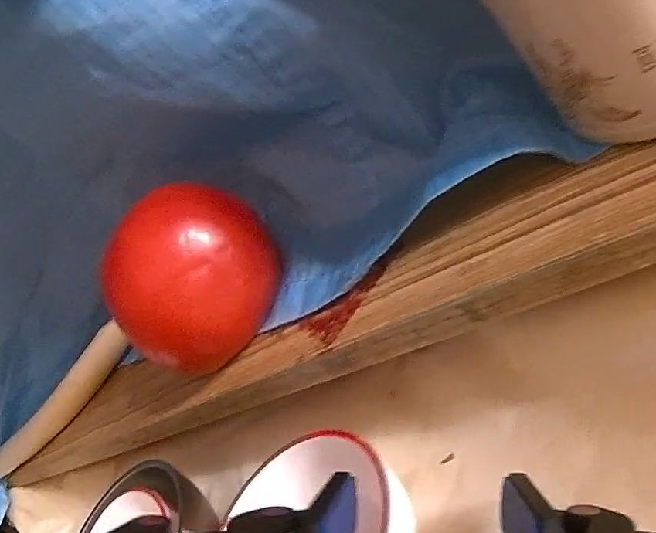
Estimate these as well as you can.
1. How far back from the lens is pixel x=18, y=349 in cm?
36.6 centimetres
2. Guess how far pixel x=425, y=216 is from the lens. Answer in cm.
18.4 centimetres
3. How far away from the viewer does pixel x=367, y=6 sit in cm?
18.6 centimetres
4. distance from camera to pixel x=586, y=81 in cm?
13.1 centimetres
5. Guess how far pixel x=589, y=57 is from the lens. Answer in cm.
12.6 centimetres
